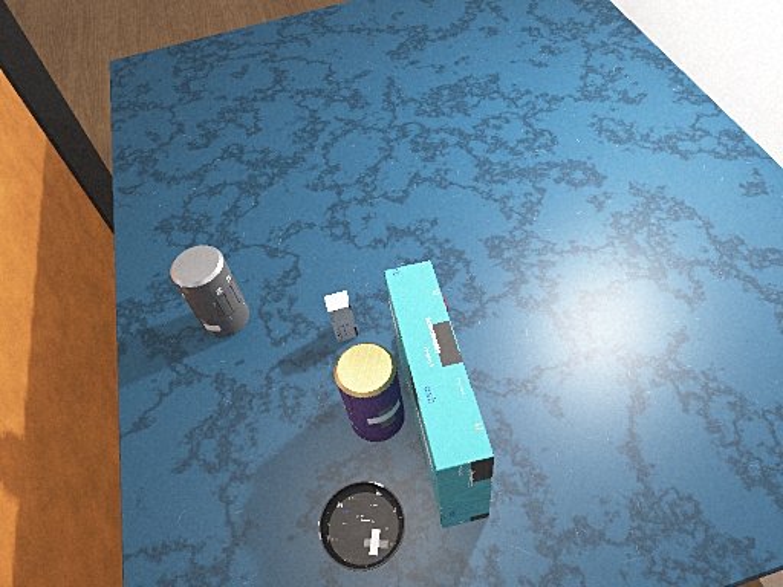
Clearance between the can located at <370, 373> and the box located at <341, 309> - 8.7 cm
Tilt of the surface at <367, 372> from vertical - 90°
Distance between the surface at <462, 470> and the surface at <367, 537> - 18.7 cm
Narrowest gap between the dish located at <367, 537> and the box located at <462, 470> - 3.6 cm
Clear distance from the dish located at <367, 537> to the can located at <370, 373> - 5.1 cm
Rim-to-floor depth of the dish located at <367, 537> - 1.3 cm
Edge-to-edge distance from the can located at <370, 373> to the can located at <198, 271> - 19.8 cm
